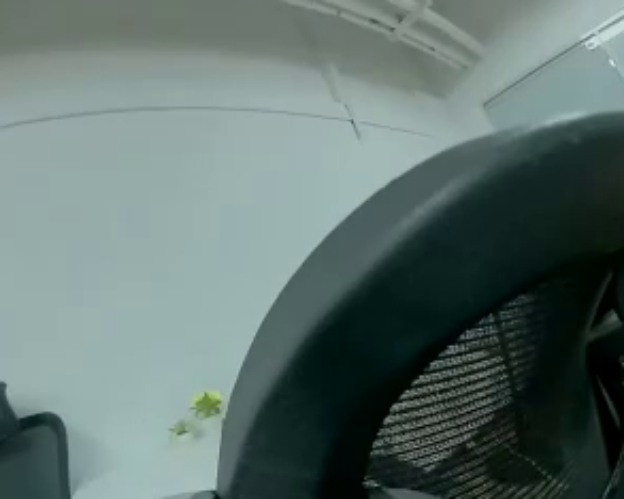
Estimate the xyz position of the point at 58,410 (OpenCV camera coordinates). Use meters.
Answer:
(-0.915, 0.527, 0.862)

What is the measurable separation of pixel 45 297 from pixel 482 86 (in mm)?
4028

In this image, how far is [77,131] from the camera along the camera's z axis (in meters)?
1.371

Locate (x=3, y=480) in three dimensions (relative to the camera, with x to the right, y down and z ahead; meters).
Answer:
(-1.013, 0.679, 0.601)

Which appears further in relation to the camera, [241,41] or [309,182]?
[241,41]

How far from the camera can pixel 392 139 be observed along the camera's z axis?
263.8 centimetres

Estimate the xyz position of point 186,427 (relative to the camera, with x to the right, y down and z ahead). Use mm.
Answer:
(-465, 636, 1006)

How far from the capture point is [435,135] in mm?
3105

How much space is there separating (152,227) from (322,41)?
243.9 cm

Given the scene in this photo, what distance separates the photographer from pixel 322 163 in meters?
2.074

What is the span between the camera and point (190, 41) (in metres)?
2.026

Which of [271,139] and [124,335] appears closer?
[124,335]

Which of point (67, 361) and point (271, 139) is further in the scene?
point (271, 139)

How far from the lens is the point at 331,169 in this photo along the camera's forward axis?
6.855 feet

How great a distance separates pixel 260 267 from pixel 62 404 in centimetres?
102.5

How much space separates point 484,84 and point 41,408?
4.300m

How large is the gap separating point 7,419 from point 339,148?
225.1 cm

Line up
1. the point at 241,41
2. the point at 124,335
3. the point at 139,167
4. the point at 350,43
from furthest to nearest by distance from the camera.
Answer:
the point at 350,43 → the point at 241,41 → the point at 139,167 → the point at 124,335

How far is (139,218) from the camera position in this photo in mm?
1343

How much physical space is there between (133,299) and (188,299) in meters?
0.228

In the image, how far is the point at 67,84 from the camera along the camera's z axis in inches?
57.20

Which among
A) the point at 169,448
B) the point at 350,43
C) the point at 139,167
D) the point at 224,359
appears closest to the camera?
the point at 169,448

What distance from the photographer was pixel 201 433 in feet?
3.280
